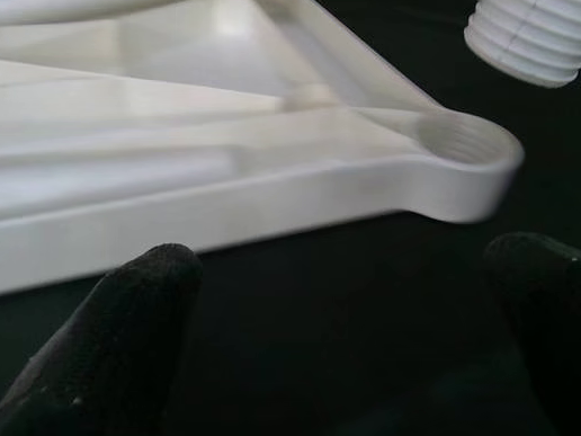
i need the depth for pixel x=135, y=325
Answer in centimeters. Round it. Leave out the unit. 7
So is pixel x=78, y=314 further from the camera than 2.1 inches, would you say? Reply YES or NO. YES
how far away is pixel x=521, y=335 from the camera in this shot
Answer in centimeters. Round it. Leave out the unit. 8
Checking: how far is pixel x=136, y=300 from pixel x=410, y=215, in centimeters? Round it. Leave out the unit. 22
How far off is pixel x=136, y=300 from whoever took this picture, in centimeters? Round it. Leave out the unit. 7
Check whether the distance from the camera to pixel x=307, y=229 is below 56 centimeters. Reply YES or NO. YES
